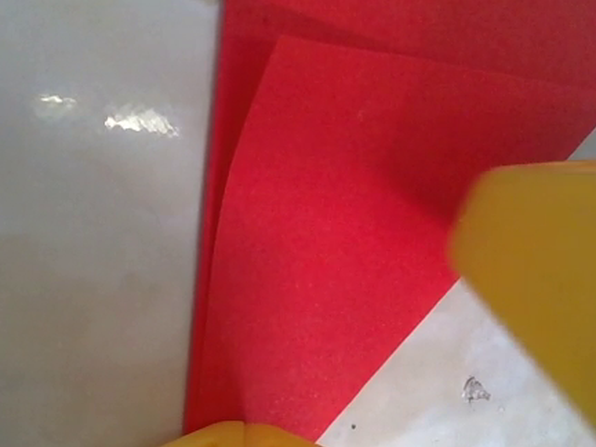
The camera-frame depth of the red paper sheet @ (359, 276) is 9.9 centimetres.
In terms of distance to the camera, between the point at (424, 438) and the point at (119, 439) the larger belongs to the point at (424, 438).
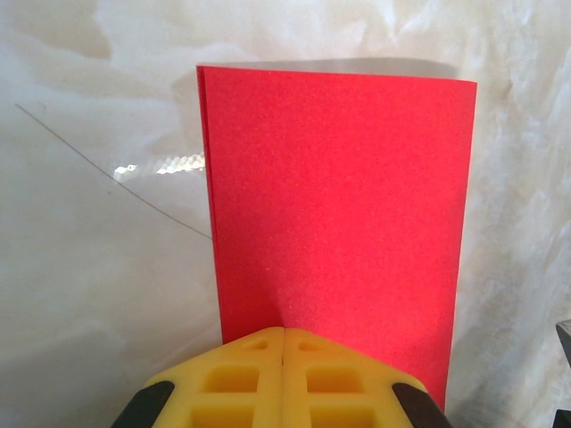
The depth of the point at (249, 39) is 6.6 centimetres.
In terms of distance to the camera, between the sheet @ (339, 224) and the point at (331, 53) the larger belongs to the sheet @ (339, 224).
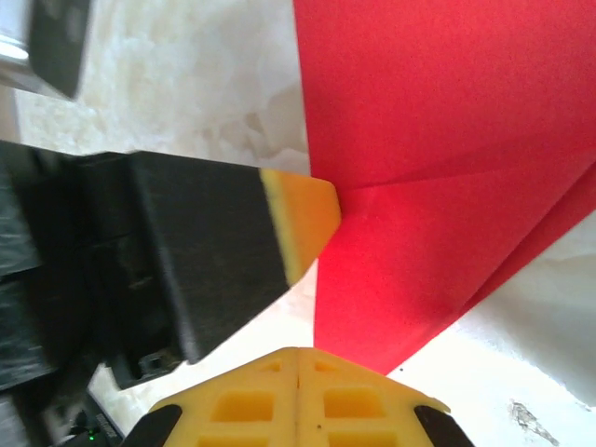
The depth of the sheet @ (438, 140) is 10.6 centimetres.
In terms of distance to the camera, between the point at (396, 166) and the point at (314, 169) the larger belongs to the point at (314, 169).
